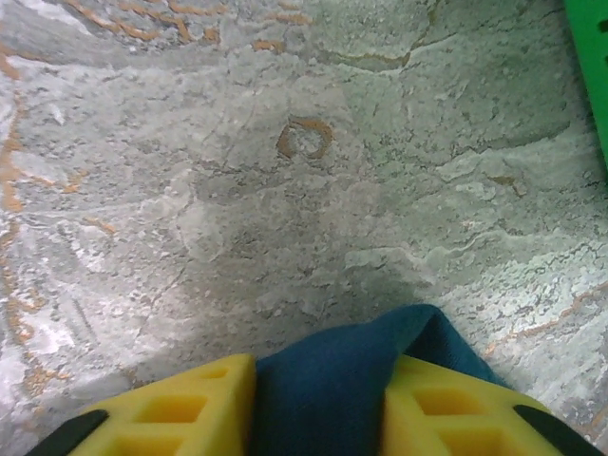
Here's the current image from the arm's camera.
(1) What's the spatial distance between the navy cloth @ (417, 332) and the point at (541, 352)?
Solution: Roughly 2.1 inches.
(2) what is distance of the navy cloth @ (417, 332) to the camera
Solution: Roughly 3.6 inches.
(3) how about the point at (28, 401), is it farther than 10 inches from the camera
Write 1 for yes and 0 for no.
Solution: 0
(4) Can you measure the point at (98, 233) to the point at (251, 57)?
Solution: Roughly 2.4 inches.
